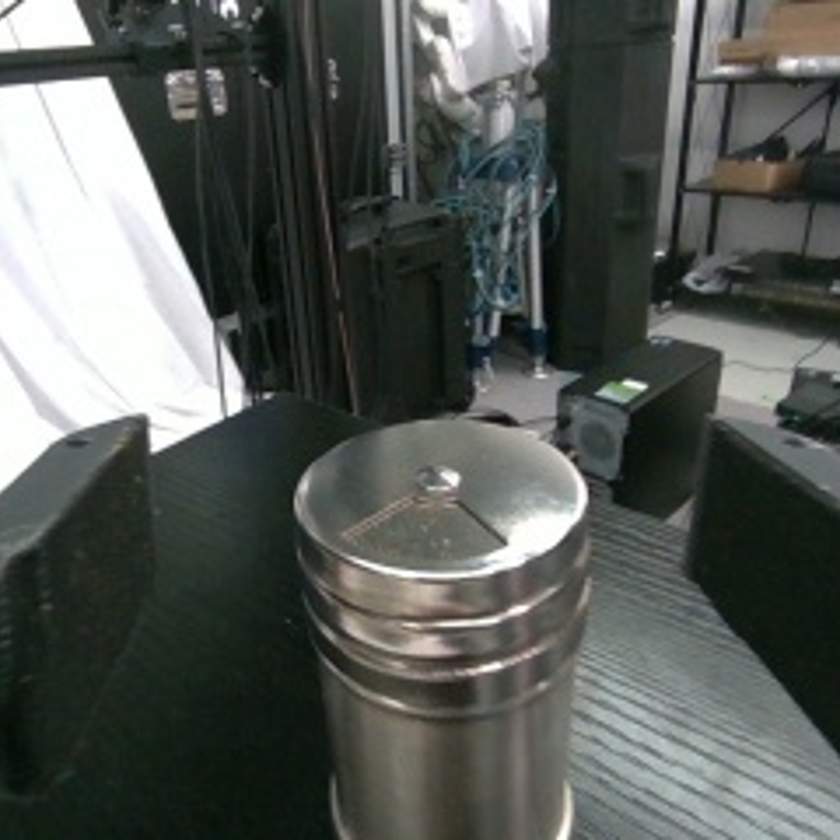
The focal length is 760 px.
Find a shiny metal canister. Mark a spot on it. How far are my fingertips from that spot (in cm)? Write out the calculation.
Where the fingertips would meet: pixel (413, 462), depth ≈ 11.2 cm
Shiny metal canister: pixel (442, 551), depth ≈ 9.6 cm
Ahead = object depth − fingertip depth = 9.6 − 11.2 = -1.6 cm
Right of the fingertips ≈ 0.2 cm
Down from the fingertips ≈ 1.0 cm
Straight-line distance = √(ahead² + right² + down²) = √((-1.6)² + 0.2² + 1.0²) = 1.9 cm
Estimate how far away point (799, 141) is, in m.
2.659
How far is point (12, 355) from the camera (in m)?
1.658
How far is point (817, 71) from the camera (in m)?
2.329
